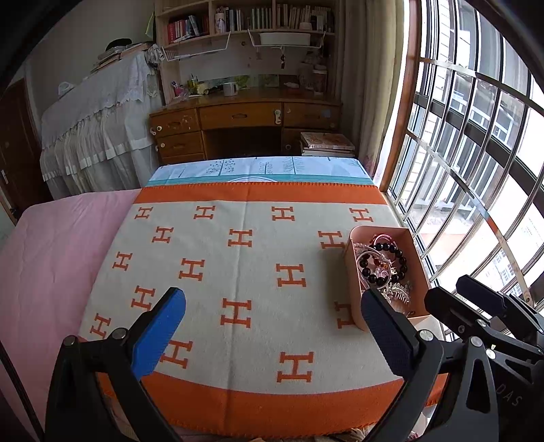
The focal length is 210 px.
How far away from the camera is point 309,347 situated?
255mm

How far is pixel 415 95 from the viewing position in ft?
2.069

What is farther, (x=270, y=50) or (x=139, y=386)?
(x=270, y=50)

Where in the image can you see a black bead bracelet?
[394,251]

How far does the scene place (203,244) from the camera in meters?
0.387

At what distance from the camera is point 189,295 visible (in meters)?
0.313

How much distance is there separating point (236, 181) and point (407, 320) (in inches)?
20.14

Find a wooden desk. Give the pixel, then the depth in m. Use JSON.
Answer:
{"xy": [245, 125], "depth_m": 1.109}

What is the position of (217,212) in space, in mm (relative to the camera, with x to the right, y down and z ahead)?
(-117, -41, 448)

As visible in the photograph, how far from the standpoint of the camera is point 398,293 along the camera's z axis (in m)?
0.281

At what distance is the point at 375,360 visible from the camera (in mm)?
230

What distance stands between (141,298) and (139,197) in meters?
0.327

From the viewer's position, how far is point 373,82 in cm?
58.6

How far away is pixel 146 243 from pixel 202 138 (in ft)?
3.263

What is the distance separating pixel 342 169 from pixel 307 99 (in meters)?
0.714

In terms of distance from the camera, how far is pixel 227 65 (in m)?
1.210

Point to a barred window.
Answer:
(476, 153)

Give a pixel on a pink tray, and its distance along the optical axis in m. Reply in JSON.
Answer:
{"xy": [419, 268], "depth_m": 0.284}

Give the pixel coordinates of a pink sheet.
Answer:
(51, 255)

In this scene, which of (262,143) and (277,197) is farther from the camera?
(262,143)

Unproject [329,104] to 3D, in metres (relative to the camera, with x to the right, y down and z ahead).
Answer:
(0.331, -0.711, 0.990)

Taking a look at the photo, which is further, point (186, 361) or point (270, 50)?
point (270, 50)
